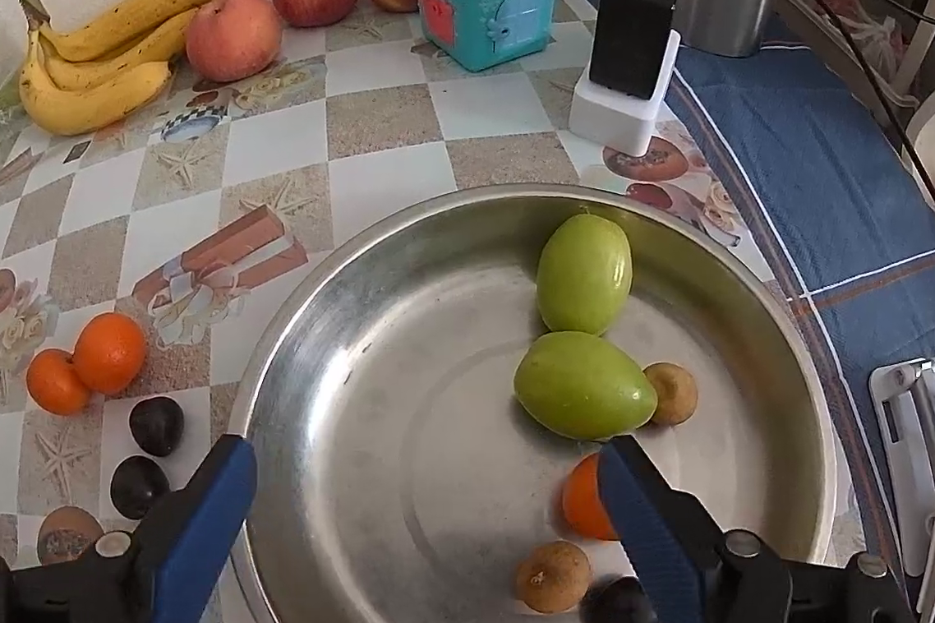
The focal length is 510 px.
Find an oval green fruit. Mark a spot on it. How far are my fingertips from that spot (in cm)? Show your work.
Where the fingertips would meet: at (427, 446), depth ≈ 12.9 cm
Oval green fruit: at (578, 385), depth ≈ 16.6 cm
Forward = object depth - fingertip depth = 16.6 - 12.9 = 3.7 cm
Right of the fingertips ≈ 5.2 cm
Down from the fingertips ≈ -1.0 cm
Straight-line distance = sqrt(forward^2 + right^2 + down^2) = sqrt(3.7^2 + 5.2^2 + (-1.0)^2) = 6.5 cm
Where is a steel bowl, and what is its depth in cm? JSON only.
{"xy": [409, 486], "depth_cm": 18.8}
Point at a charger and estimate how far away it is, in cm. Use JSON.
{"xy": [619, 92], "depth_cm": 24.4}
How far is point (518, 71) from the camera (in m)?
0.302
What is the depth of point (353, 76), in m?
0.310
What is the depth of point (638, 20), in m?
0.199
